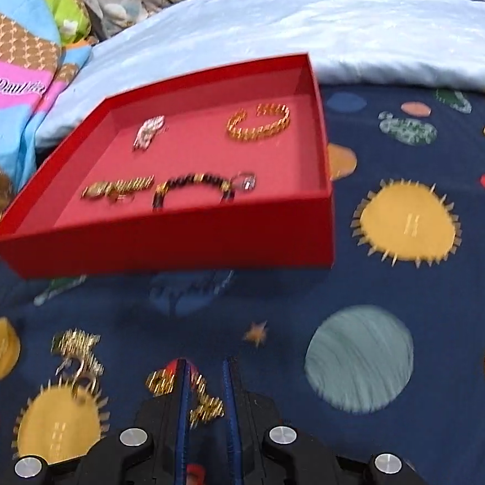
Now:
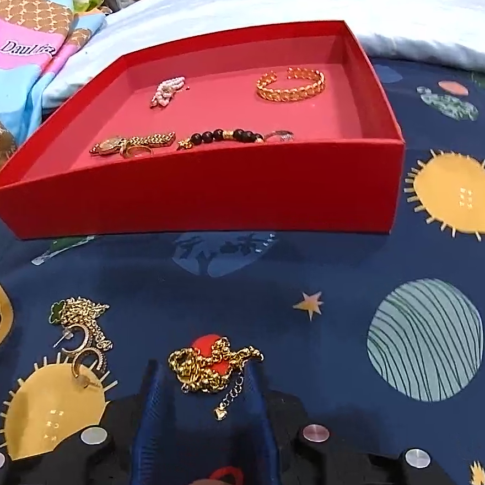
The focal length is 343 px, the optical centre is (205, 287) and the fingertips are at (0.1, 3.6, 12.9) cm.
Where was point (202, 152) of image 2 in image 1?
[177, 212]
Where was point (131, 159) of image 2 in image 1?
[118, 216]
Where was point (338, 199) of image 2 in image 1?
[280, 243]
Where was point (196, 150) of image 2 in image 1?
[171, 205]
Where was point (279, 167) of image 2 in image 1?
[237, 222]
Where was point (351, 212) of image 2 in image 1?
[294, 252]
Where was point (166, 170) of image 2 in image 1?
[147, 227]
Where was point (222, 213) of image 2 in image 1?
[188, 258]
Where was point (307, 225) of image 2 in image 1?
[259, 264]
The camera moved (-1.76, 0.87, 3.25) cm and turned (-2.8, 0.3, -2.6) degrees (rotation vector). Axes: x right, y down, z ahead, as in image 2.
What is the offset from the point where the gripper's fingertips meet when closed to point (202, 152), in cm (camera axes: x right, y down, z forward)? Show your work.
In image 1: (177, 212)
Lens distortion: too large to triangulate
Depth ≈ 12.9 cm
Right of the camera ≈ -0.1 cm
Down from the camera ≈ -5.4 cm
Offset = (right, down, depth) − fingertips = (-0.1, -5.4, 12.9) − (0.1, 3.6, 12.9) = (-0.2, -9.0, 0.0) cm
Would the fingertips close on that exact spot? no
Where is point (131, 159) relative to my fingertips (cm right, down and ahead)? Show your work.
In image 1: (118, 216)
Lens distortion: too large to triangulate
Depth ≈ 14.1 cm
Right of the camera ≈ -3.3 cm
Down from the camera ≈ -5.6 cm
Offset = (right, down, depth) − fingertips = (-3.3, -5.6, 14.1) − (0.1, 3.6, 12.9) = (-3.4, -9.2, 1.2) cm
Would the fingertips close on that exact spot? no
